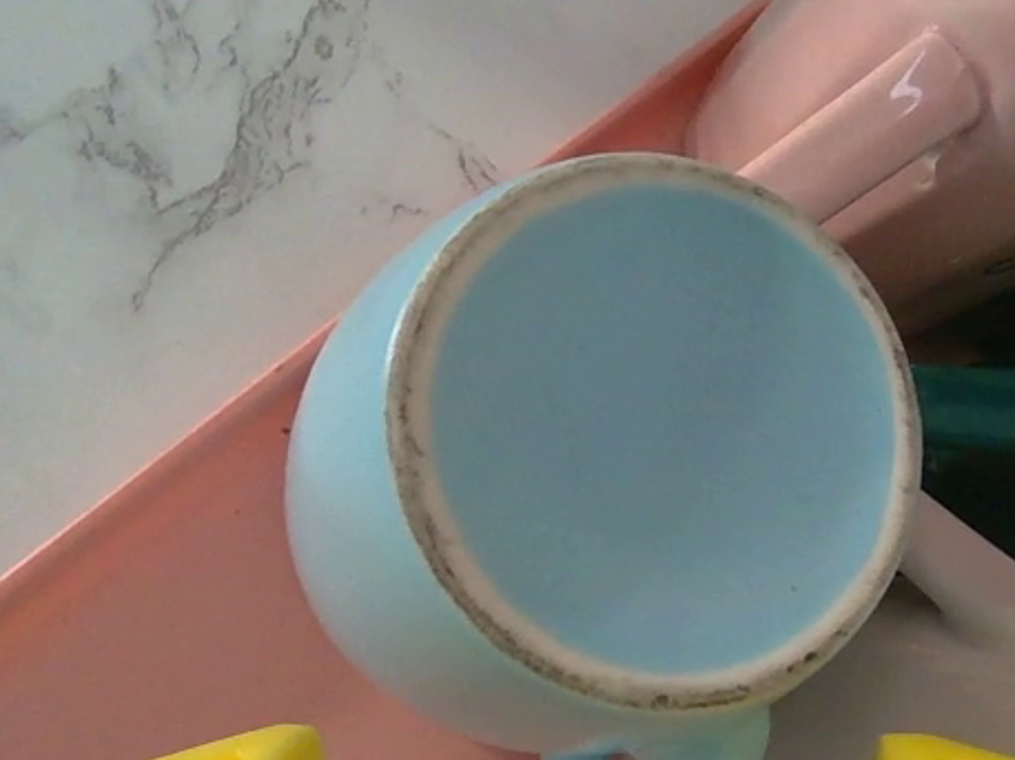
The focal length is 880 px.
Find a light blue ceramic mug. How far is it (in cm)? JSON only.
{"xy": [606, 453], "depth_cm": 8.6}
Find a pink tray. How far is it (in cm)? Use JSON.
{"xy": [158, 630], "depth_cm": 16.2}
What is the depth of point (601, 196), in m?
0.09
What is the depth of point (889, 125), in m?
0.14
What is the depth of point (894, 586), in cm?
12.7
